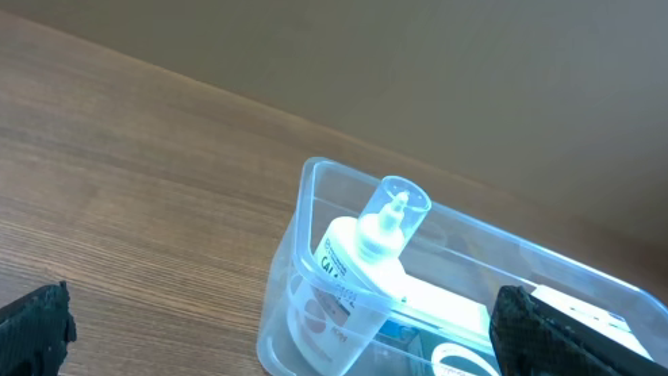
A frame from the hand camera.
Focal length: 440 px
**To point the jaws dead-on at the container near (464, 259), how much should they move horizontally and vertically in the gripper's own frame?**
It's 15.1 cm to the right and 16.9 cm down.

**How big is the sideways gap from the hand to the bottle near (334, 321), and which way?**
It comes to 2.8 cm to the right.

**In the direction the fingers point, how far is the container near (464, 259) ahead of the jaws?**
Roughly 21.8 cm.

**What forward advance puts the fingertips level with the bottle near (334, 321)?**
Approx. 10.1 cm.

